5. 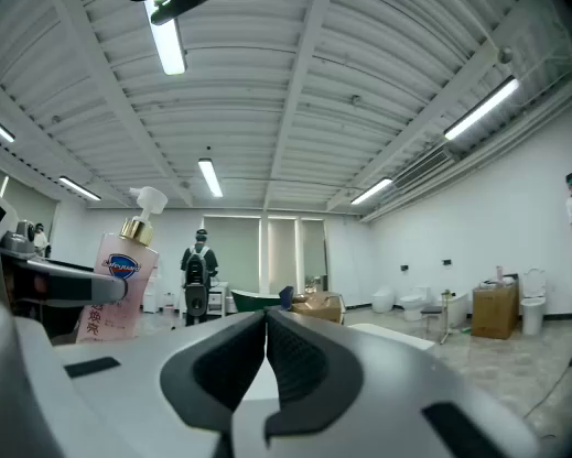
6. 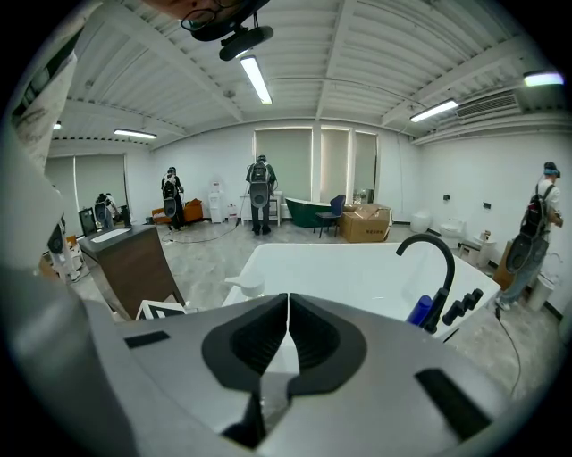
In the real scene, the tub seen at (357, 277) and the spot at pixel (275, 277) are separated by 0.47 meters, point to point.
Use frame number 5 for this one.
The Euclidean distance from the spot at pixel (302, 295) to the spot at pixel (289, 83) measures 3.87 meters.
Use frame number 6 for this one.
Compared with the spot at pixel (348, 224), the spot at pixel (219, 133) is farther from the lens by 0.79 meters.
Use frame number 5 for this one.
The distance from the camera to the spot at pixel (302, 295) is 3.76 meters.
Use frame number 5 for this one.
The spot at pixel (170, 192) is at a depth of 3.58 meters.
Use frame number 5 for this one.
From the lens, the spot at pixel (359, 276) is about 4.79 meters away.
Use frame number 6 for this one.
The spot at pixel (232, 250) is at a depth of 2.17 meters.
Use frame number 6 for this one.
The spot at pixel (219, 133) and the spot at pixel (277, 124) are 1.71 meters apart.
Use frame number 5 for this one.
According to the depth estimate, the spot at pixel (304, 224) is 4.99 meters from the camera.
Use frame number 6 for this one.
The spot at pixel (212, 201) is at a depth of 3.59 meters.
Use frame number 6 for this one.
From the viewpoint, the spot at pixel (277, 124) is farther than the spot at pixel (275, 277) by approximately 2.50 meters.
